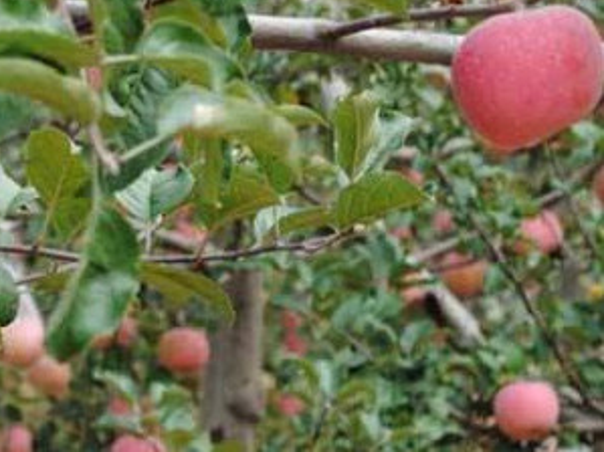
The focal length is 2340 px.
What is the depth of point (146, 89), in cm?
120.8
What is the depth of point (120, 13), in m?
1.145
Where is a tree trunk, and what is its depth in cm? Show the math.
Pixel: (237, 364)
Edge pixels: (229, 438), (249, 271)
Size in the image = √((249 - 229)² + (438 - 271)²) = 168 px
Physical size ≈ 21.9 cm
Distance = focal length · physical size / size in the image = 2340 · 21.9 / 168 = 305.0 cm
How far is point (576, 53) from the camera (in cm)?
140.1
